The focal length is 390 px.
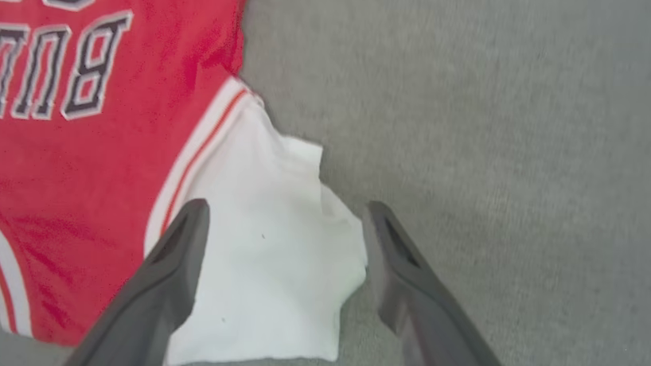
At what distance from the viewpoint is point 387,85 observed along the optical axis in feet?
0.70

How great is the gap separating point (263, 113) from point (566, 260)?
0.17 metres

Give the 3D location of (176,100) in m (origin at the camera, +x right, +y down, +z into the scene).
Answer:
(-0.085, -0.047, 0.213)

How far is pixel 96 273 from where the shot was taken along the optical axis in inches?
8.20

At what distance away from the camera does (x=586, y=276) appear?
0.656 feet

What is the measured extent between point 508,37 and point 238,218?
0.18 m

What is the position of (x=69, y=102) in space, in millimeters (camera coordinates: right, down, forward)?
(-155, -48, 218)

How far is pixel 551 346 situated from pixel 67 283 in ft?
0.81

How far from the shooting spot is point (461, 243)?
0.664 feet

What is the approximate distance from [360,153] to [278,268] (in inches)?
2.86

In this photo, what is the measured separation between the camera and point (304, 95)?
0.21 metres

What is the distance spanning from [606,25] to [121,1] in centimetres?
28.7

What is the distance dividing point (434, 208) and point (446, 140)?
3.5 centimetres

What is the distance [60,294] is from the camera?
0.21 metres

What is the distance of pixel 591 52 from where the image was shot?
219 mm

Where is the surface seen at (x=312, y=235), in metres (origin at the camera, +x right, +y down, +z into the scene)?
(-0.007, 0.026, 0.204)

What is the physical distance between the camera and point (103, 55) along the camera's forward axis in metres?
0.22

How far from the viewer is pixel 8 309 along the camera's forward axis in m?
0.21
